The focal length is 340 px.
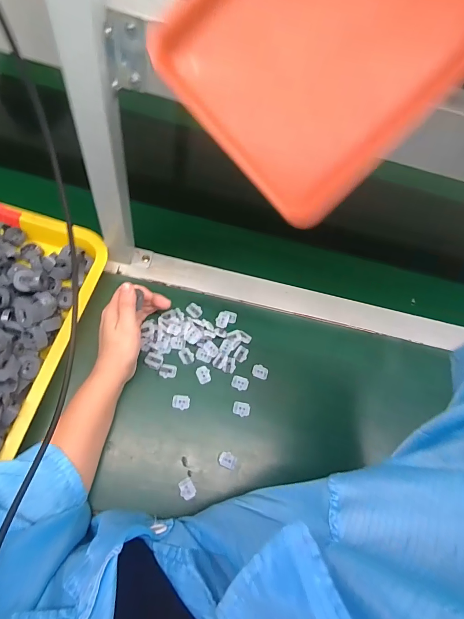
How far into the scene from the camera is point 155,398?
434 millimetres

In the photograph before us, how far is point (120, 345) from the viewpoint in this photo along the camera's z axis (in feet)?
1.293

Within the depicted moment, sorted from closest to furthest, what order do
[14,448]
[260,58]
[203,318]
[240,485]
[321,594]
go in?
[321,594], [260,58], [14,448], [240,485], [203,318]

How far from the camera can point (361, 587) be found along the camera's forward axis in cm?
18.8

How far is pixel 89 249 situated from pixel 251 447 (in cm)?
34.9

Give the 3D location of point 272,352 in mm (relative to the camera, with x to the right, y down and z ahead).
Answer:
(59, 61, 494)

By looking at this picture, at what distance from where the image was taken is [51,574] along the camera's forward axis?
0.880ft

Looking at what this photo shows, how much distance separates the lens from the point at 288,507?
292 millimetres

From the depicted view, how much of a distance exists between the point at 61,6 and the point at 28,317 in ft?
0.963

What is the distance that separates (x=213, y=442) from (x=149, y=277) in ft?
0.816

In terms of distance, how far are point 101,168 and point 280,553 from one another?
1.176ft

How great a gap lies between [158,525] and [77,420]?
13.8 centimetres

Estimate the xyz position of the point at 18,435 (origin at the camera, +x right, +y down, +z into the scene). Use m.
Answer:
(-0.226, 0.134, 0.364)

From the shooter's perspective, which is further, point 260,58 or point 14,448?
point 14,448

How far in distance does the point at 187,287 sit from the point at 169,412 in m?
0.183

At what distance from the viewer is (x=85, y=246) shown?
1.587 ft

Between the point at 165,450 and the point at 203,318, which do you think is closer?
the point at 165,450

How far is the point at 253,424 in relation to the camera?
449mm

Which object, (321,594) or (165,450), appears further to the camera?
(165,450)

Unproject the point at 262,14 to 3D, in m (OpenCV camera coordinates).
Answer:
(0.021, -0.202, 0.234)

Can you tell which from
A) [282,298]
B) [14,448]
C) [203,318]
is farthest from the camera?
[282,298]

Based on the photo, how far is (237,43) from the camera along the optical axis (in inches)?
9.37

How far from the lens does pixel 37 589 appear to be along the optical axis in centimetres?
25.5
